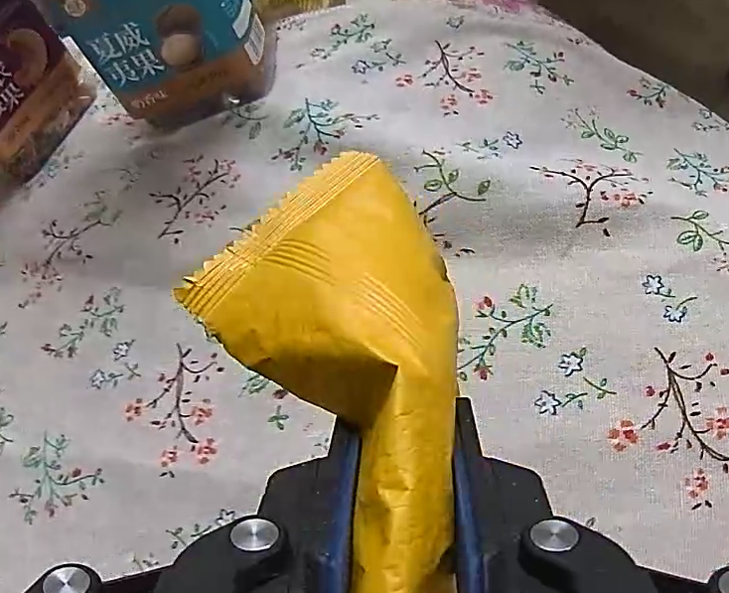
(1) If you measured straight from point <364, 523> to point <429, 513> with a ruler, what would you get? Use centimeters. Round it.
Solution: about 1 cm
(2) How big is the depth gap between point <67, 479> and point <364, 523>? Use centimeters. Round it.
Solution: about 16 cm
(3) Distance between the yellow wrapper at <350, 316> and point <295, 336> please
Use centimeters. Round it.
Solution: about 1 cm
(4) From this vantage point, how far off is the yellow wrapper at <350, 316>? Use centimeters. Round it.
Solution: about 10 cm
